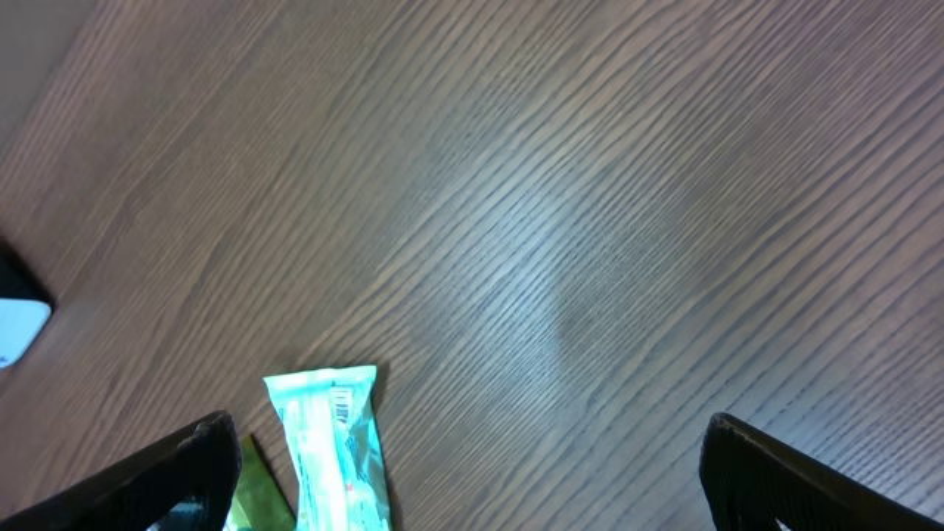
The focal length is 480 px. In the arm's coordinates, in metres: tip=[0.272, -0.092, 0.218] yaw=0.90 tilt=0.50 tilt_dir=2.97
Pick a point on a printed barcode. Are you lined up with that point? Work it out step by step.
Printed barcode: pixel (339, 391)
Where the gripper would land: (556, 319)
Error right in the picture ≈ -0.146 m
Error up in the picture ≈ -0.053 m
Picture right, in the arm's axes = (cos(yaw), sin(yaw)) = (cos(0.90), sin(0.90)) = (0.622, 0.783)
Picture up, in the arm's axes = (-sin(yaw), cos(yaw)) = (-0.783, 0.622)
Move = error right × picture right + error up × picture up = -0.146 × (0.622, 0.783) + (-0.053) × (-0.783, 0.622) = (-0.049, -0.147) m
New position = tip + move = (0.272, -0.092) + (-0.049, -0.147) = (0.223, -0.239) m
Length of the move = √((-0.049)² + (-0.147)²) = 0.155 m
Lined up (within 0.02 m)? 0.155 ≥ 0.02, so no
